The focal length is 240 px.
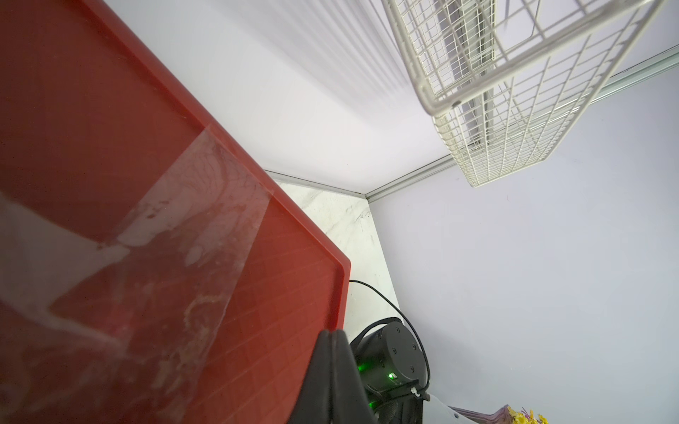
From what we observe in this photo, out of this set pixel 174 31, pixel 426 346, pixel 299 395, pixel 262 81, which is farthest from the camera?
pixel 426 346

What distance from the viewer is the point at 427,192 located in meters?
0.791

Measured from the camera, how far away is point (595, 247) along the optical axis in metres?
0.573

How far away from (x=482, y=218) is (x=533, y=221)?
11.6cm

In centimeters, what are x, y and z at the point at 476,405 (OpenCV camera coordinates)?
(41.5, 53.6, 69.5)

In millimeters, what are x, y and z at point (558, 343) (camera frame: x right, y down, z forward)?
(570, 318, 603)

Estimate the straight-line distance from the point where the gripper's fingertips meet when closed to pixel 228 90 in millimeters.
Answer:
295

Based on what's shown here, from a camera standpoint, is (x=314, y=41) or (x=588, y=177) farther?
(x=588, y=177)

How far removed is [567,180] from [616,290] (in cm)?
25.9

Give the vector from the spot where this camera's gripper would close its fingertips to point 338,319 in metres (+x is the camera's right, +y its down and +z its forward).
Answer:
(0.004, 0.036, 0.104)

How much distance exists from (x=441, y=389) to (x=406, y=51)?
920 millimetres

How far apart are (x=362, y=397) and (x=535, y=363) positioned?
839 mm

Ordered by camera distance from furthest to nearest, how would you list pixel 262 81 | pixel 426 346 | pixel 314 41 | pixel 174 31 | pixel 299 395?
1. pixel 426 346
2. pixel 262 81
3. pixel 314 41
4. pixel 174 31
5. pixel 299 395

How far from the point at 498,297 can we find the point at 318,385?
0.792 m

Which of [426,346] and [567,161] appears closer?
[567,161]

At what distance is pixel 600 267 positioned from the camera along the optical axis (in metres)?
0.567

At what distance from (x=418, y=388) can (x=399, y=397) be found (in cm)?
2.7

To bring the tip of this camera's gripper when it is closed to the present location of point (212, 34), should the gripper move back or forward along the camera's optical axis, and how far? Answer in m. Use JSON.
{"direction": "forward", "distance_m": 0.131}

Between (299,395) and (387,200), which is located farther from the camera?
(387,200)

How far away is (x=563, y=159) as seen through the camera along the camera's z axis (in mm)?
610

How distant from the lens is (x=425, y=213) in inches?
31.20

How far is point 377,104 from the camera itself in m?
0.403

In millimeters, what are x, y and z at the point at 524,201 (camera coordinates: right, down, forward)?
(521, -21, 652)

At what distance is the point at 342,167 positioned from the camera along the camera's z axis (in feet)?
1.973

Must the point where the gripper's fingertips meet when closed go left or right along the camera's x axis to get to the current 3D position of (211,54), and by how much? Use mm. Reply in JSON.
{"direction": "left", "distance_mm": 125}

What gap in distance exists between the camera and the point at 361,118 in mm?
427

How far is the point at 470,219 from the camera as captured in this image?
0.721 m
